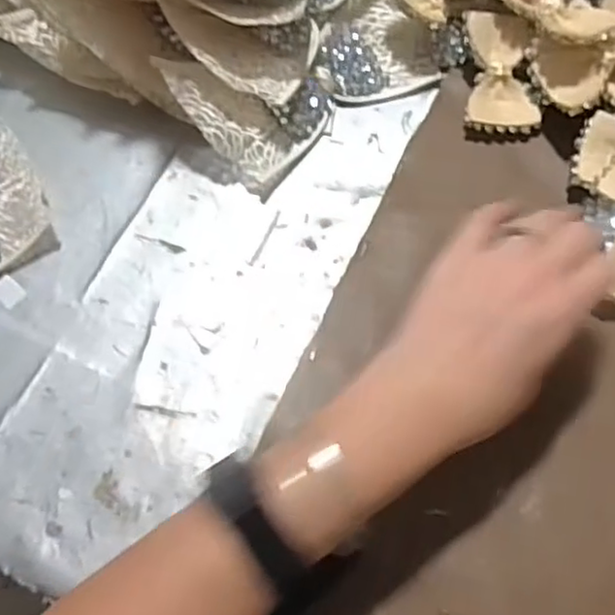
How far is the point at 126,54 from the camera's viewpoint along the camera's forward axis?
467 millimetres

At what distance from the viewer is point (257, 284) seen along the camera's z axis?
17.43 inches

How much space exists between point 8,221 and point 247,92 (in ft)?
0.61

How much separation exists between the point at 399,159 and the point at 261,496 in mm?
277

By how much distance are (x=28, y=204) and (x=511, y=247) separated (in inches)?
13.01

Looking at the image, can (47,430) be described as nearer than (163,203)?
Yes

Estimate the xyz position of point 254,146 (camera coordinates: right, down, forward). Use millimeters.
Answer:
(-36, -111, 469)

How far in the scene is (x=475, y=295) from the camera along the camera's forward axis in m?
0.31

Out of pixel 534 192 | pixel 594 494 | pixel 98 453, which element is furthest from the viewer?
pixel 534 192

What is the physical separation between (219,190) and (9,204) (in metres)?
0.15

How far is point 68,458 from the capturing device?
0.41 metres

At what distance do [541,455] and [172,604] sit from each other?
21.8 cm

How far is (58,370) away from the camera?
16.99 inches

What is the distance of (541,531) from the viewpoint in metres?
0.36

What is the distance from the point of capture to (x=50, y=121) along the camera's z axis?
506mm

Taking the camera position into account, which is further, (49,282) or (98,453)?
(49,282)

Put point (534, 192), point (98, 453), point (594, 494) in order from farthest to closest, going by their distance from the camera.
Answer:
point (534, 192) > point (98, 453) > point (594, 494)

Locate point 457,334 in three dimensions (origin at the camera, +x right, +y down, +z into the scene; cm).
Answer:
(6.9, 1.2, 30.6)

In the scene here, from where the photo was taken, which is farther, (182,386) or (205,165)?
(205,165)

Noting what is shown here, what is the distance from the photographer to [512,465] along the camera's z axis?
1.232 ft

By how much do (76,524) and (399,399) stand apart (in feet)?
0.70

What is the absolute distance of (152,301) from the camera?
444 mm

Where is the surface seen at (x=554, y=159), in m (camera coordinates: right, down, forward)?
(0.170, -0.102, 0.456)
